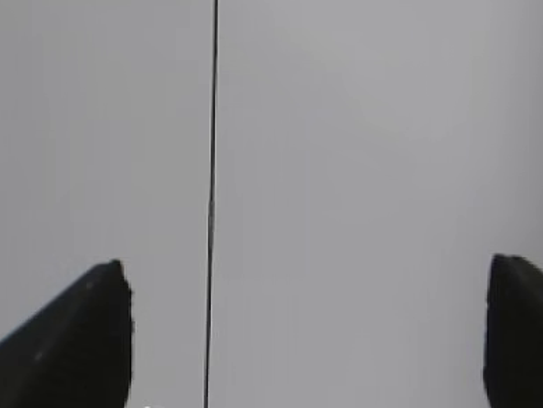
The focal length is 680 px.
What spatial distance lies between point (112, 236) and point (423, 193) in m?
0.29

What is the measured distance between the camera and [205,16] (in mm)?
605

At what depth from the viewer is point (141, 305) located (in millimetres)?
676

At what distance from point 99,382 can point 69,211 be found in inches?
22.56

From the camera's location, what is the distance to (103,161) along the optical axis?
0.64 meters

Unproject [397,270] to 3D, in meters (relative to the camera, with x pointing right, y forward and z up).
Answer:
(0.120, 0.654, -0.063)

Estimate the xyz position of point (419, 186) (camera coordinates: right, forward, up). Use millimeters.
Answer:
(138, 633, 16)

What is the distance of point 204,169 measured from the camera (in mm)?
640

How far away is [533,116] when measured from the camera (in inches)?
24.04

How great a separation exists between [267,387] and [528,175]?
0.33 meters

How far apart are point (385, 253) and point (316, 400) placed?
16.4 cm

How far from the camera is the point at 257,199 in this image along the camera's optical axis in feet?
2.11

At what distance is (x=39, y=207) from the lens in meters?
0.66

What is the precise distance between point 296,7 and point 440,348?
35.3cm

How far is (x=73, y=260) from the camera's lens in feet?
2.19

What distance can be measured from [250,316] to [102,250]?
154mm

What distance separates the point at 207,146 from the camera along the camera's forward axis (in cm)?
63.4

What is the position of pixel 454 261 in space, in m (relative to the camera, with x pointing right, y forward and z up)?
(0.174, 0.649, -0.055)
